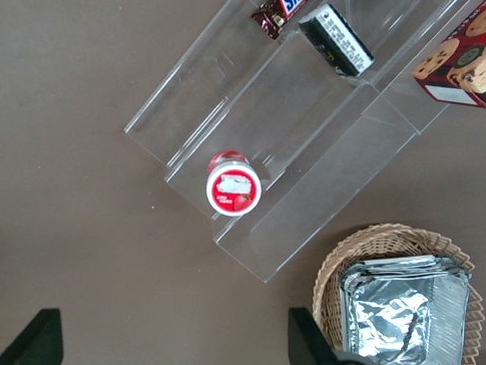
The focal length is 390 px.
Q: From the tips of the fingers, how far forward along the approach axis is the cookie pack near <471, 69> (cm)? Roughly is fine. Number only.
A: 16
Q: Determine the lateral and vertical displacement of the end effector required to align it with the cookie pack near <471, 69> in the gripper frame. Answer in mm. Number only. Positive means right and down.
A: (221, -119)
